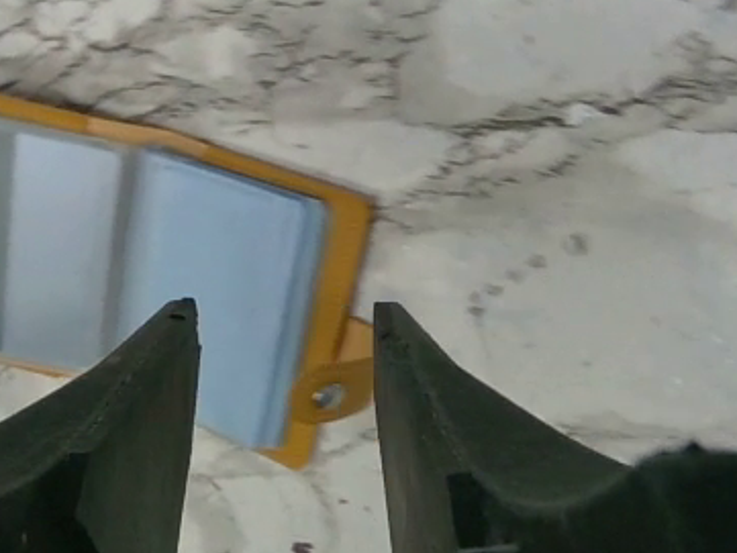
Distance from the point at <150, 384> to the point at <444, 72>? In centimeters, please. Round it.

15

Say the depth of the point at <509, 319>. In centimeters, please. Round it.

25

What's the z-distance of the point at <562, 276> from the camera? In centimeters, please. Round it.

24

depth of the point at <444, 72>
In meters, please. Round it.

0.23

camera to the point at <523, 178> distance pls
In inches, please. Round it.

9

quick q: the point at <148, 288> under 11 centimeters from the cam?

nope

